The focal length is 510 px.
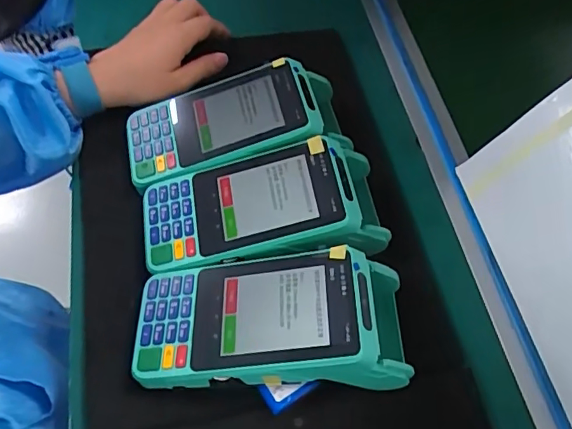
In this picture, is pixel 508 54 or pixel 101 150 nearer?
pixel 101 150

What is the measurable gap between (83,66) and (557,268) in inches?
15.84

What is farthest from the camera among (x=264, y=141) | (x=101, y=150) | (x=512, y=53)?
(x=512, y=53)

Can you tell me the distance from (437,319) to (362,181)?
0.119 m

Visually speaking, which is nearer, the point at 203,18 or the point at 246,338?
the point at 246,338

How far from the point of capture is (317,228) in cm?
32.8

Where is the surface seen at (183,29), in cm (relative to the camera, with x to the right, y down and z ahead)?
(-8.3, -15.0, 41.1)

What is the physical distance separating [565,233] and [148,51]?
13.80 inches

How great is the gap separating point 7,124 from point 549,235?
0.416m

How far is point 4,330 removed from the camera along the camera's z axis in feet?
1.427

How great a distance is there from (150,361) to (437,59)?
607 millimetres

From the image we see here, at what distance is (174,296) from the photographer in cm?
32.8

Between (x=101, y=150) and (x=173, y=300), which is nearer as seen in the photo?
(x=173, y=300)

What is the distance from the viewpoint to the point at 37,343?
16.94 inches

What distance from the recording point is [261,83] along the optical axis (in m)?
0.382

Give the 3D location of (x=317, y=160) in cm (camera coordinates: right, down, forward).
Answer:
(2.2, -3.8, 35.5)

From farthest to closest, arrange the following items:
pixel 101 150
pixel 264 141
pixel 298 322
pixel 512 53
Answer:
pixel 512 53 → pixel 101 150 → pixel 264 141 → pixel 298 322

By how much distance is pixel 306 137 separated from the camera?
0.361 metres

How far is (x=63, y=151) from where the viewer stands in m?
0.377

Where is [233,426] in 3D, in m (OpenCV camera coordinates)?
(-0.032, 0.131, 0.315)

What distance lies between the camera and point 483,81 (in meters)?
0.750

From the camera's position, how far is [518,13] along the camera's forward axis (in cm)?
62.8

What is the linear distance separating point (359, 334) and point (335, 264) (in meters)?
0.048
